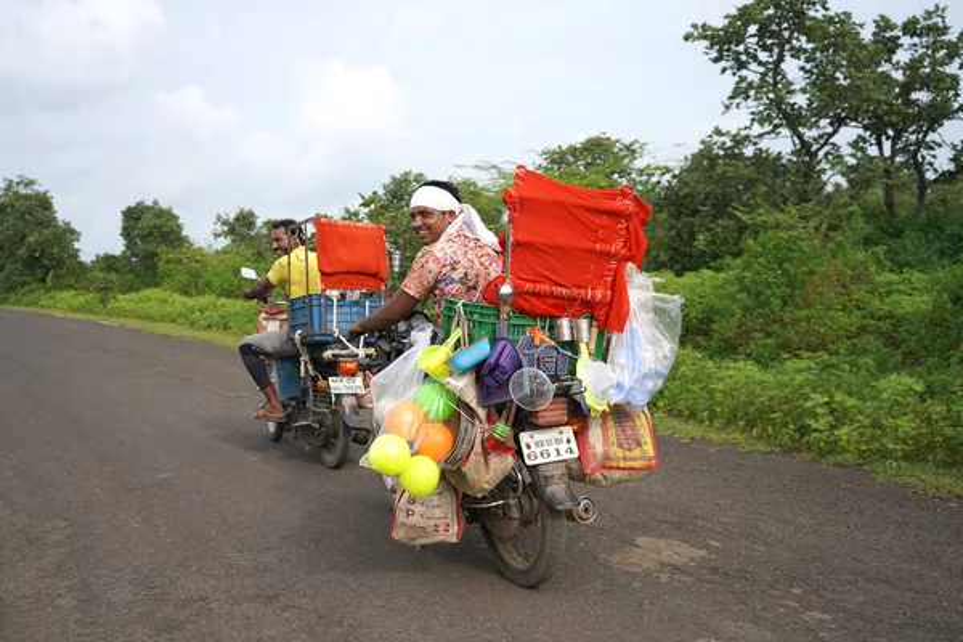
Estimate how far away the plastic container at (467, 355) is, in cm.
373.6
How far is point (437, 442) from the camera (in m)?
3.803
